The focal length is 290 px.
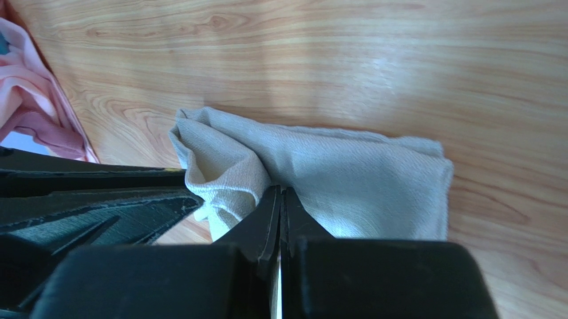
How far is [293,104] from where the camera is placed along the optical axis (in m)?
0.133

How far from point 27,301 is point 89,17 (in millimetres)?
203

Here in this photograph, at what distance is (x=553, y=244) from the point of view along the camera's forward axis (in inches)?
3.60

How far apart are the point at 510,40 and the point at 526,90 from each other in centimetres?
1.5

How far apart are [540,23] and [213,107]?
14.6cm

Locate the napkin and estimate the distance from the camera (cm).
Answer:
(347,180), 12.0 cm

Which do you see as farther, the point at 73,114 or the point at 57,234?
the point at 73,114

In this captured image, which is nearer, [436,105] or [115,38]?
[436,105]

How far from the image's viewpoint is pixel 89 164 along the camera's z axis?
129 mm

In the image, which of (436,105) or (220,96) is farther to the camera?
(220,96)

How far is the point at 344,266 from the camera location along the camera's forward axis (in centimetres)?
3.2

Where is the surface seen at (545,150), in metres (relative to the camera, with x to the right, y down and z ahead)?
(0.077, -0.002, 0.082)

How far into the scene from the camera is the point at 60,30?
0.883 feet

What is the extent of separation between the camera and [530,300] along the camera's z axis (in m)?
0.104

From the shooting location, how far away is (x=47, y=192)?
0.395ft

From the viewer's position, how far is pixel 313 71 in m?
0.119

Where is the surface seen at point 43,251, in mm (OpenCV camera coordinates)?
(-99, 39, 119)

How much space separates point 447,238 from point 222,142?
0.365 ft
